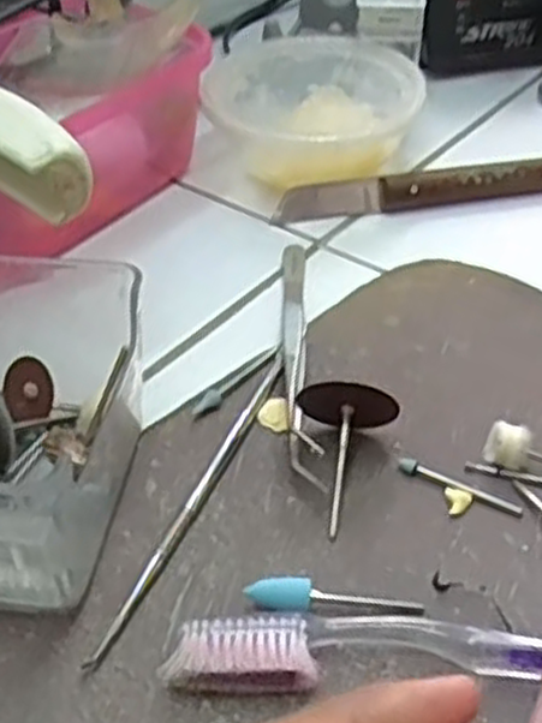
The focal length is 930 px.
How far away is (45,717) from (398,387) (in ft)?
0.533

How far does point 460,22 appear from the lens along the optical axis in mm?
513

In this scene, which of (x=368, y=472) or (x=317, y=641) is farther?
(x=368, y=472)

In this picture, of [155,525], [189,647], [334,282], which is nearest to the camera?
[189,647]

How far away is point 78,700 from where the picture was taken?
24.9cm

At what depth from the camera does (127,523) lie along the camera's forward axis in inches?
11.49

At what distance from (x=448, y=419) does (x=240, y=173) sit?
182 mm

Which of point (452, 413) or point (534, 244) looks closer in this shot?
point (452, 413)

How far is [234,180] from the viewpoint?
1.468ft

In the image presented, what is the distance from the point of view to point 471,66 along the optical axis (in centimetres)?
53.2

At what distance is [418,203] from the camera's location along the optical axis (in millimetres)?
428

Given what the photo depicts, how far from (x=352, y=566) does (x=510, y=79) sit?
1.183ft

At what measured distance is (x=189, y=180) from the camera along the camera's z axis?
45.5 cm

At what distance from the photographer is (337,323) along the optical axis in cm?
36.4

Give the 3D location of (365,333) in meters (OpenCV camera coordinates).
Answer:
(0.037, -0.011, 0.359)

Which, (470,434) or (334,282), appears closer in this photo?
(470,434)

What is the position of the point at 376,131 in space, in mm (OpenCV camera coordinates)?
(47, -102, 411)

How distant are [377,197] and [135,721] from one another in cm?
26.9

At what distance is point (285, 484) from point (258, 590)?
0.047 metres

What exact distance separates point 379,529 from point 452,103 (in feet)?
0.993

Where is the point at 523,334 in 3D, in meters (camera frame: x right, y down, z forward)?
(0.096, -0.010, 0.354)

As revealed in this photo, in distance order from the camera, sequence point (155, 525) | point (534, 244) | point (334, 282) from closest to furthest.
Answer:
point (155, 525), point (334, 282), point (534, 244)

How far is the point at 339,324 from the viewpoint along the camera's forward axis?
364 mm
